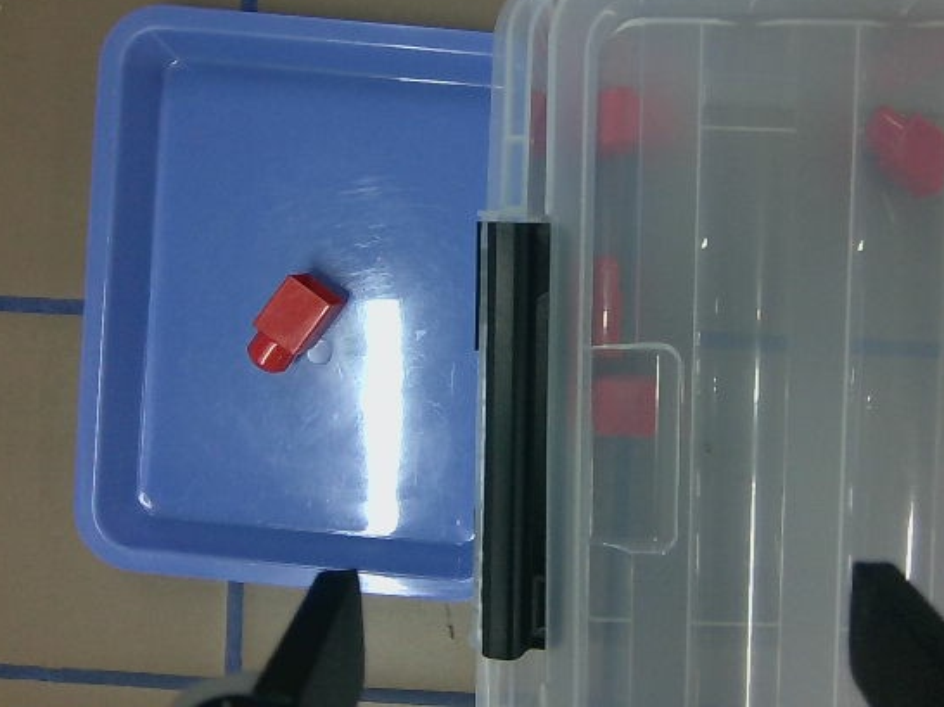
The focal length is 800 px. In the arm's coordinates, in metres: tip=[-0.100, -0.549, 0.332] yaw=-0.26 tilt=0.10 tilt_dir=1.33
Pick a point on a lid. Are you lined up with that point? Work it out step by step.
Lid: at (275, 146)
Spot straight below the gripper: (565, 380)
Offset right in the image ≈ -0.171 m
Offset up in the image ≈ 0.144 m
Image right, in the arm's axes = (cos(yaw), sin(yaw)) = (cos(-0.26), sin(-0.26)) = (0.966, -0.257)
Image up, in the arm's axes = (-sin(yaw), cos(yaw)) = (0.257, 0.966)
Move = offset right × image right + offset up × image up = -0.171 × (0.966, -0.257) + 0.144 × (0.257, 0.966) = (-0.128, 0.183) m
Goal = tip + move = (-0.100, -0.549) + (-0.128, 0.183) = (-0.228, -0.366) m
Length of the move = √((-0.128)² + 0.183²) = 0.223 m
Lined up (within 0.02 m)? 0.223 ≥ 0.02, so no
